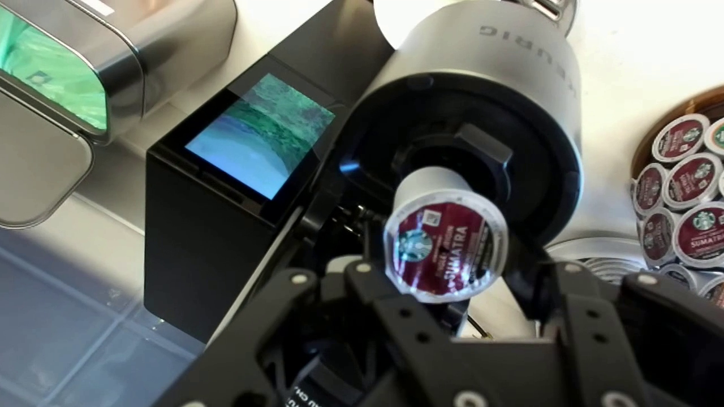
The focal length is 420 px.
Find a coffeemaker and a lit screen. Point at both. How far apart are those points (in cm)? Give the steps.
Coffeemaker: pixel (492, 50), depth ≈ 18.2 cm
Lit screen: pixel (260, 135), depth ≈ 25.5 cm
Offset across the image ≈ 12.3 cm
Depth offset = 25.5 - 18.2 = 7.3 cm
Distance = sqrt(offset across the image^2 + depth offset^2) = sqrt(12.3^2 + 7.3^2) = 14.3 cm
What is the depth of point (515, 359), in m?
0.090
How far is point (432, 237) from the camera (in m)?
0.159
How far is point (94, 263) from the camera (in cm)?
51.0
